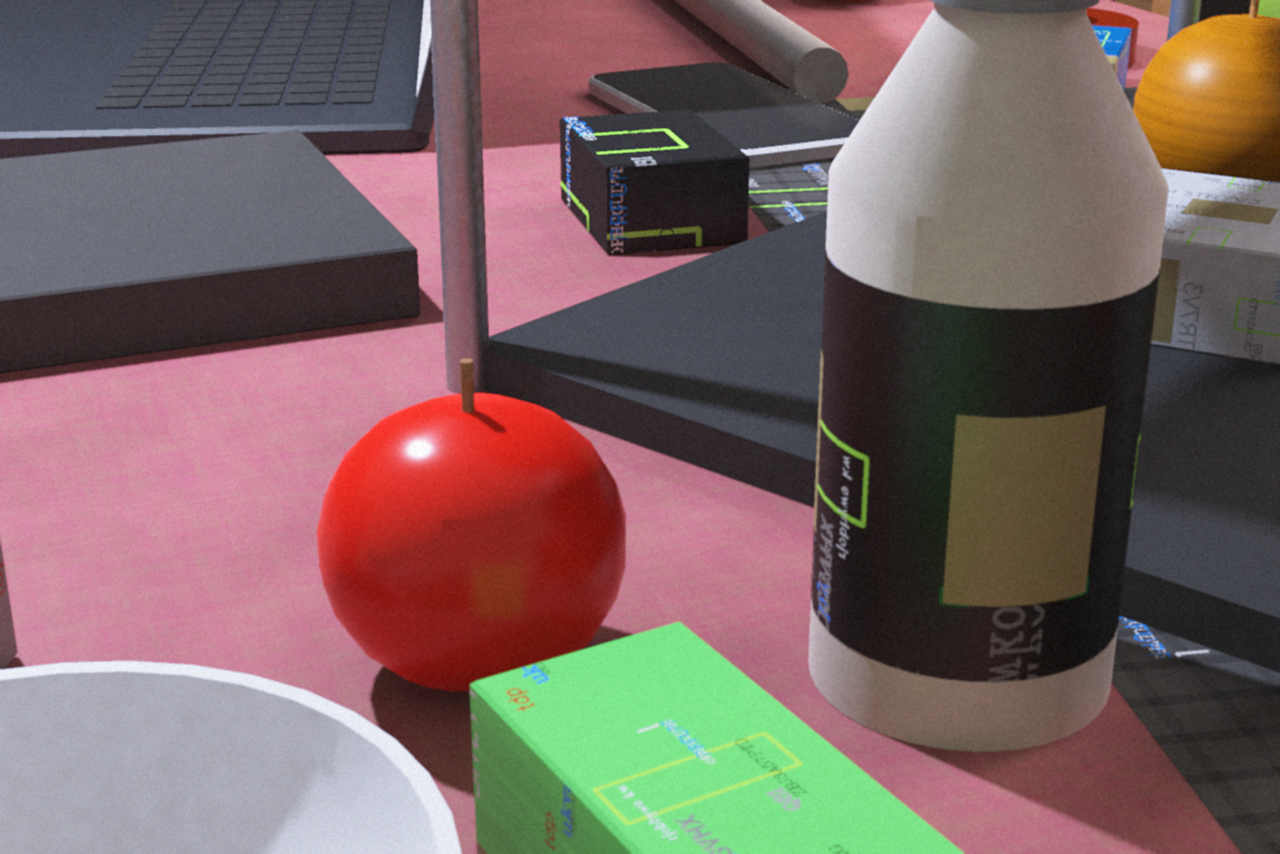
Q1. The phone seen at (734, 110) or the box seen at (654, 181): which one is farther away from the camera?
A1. phone

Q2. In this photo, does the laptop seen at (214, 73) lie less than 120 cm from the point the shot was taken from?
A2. Yep.

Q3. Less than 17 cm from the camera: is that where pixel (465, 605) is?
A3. Nope.

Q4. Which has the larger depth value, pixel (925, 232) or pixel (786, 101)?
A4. pixel (786, 101)

